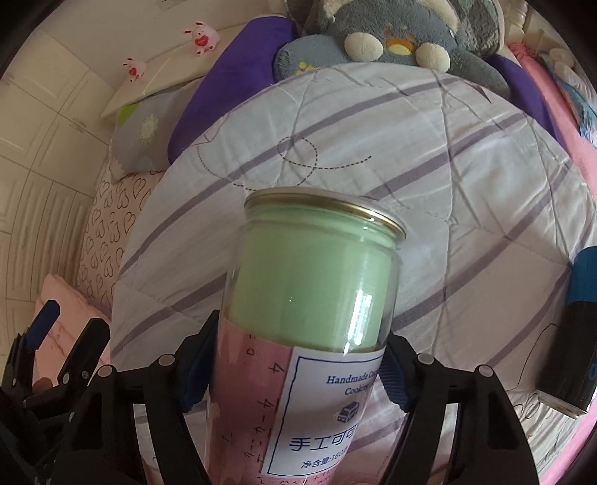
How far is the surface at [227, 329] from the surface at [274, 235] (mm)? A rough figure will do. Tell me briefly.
The surface at [227, 329] and the surface at [274, 235] sit about 35 millimetres from each other.

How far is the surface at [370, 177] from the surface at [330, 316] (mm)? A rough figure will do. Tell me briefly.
The surface at [370, 177] and the surface at [330, 316] sit about 95 millimetres from each other.

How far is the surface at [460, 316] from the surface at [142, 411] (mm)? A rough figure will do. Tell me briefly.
The surface at [460, 316] and the surface at [142, 411] sit about 250 millimetres from each other.

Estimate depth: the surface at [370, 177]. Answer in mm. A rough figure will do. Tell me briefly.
Looking through the camera, the surface at [370, 177] is about 126 millimetres away.

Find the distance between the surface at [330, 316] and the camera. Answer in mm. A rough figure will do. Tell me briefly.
Seen from the camera, the surface at [330, 316] lies at a depth of 64 millimetres.

